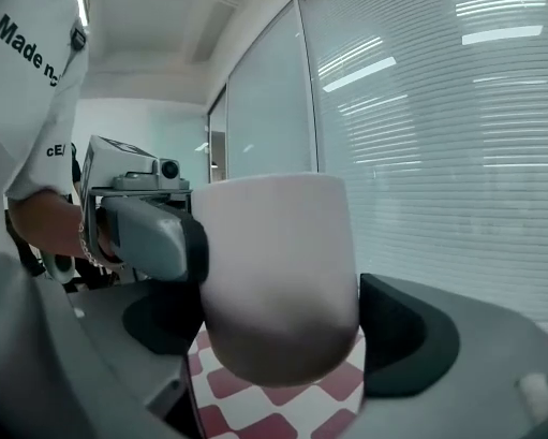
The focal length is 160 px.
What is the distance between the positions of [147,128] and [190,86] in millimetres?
1095

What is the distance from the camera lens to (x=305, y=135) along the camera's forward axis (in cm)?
75.6

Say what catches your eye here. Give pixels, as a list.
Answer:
- cup (277, 279)
- cloth (266, 429)

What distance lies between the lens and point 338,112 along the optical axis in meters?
0.581

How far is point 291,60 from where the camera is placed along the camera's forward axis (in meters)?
0.722

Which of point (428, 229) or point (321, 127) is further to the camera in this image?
point (321, 127)

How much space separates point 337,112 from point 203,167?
2603mm

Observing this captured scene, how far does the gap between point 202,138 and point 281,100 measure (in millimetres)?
2230

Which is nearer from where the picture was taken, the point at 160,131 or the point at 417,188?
the point at 417,188

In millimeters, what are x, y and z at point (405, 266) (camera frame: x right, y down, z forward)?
(464, 183, 476)

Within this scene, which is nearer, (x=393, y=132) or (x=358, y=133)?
(x=393, y=132)

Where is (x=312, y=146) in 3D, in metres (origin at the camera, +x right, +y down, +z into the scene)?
(0.186, -0.352, 0.723)

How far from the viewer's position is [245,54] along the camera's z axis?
1.182 m

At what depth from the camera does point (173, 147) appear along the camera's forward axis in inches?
91.31

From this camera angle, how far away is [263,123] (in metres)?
1.060

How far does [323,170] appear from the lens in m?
0.704

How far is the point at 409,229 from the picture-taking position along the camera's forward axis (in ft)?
1.490

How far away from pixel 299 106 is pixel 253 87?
2.315ft
